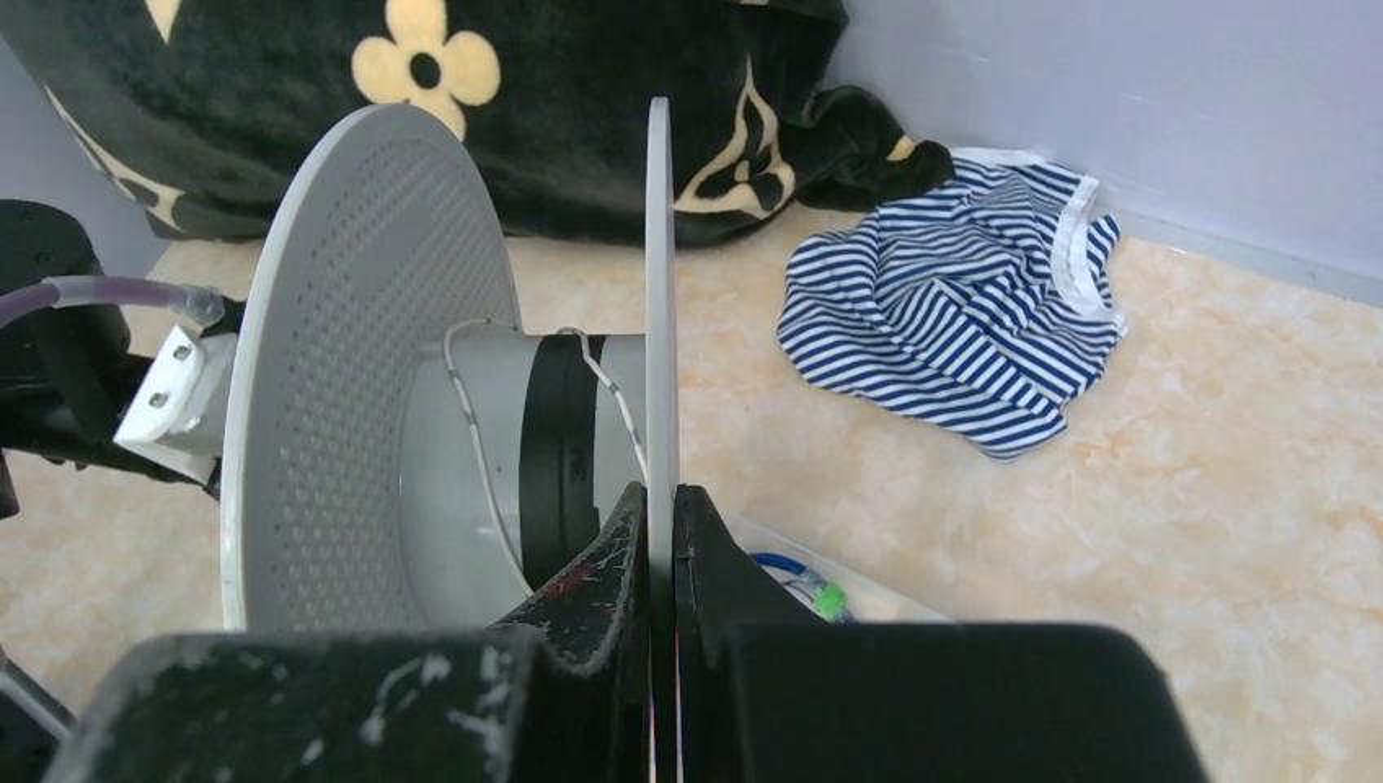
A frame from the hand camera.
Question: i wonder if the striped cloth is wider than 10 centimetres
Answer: Yep

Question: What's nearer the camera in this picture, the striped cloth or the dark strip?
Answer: The dark strip

